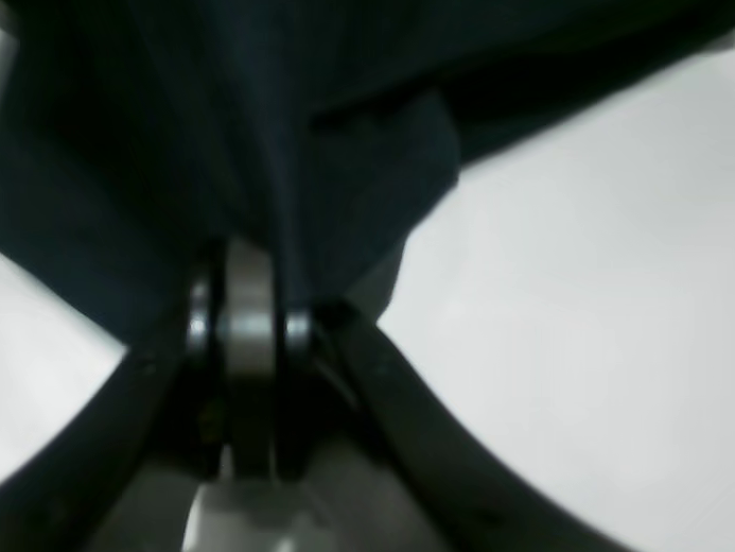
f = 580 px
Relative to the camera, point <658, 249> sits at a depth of 28 centimeters.
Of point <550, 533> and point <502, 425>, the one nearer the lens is point <550, 533>.
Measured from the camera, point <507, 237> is 27 centimeters away.
